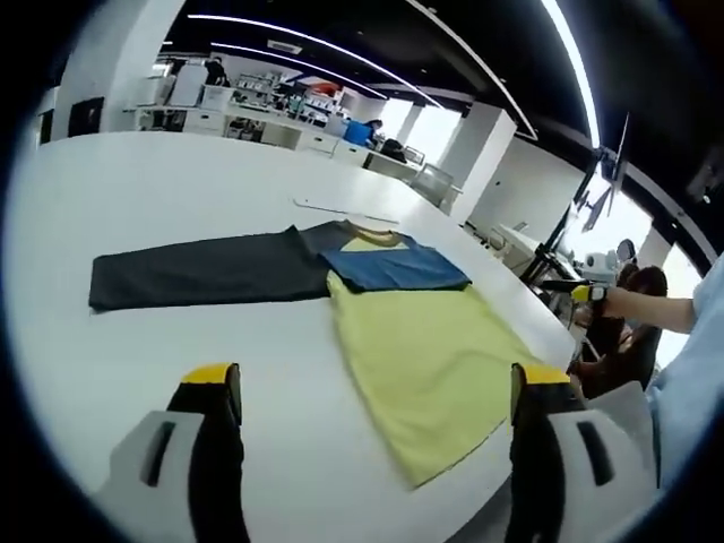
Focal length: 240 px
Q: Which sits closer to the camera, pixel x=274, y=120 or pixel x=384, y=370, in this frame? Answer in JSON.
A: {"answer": "pixel x=384, y=370"}
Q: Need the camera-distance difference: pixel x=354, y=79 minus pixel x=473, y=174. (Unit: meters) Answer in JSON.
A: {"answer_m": 1.31}
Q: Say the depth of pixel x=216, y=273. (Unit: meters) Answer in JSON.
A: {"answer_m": 0.23}
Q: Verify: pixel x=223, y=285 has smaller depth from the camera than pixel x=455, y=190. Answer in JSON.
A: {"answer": true}
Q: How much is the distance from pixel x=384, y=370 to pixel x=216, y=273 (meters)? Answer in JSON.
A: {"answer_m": 0.22}
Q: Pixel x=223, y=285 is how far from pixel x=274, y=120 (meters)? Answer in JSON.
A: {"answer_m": 2.51}
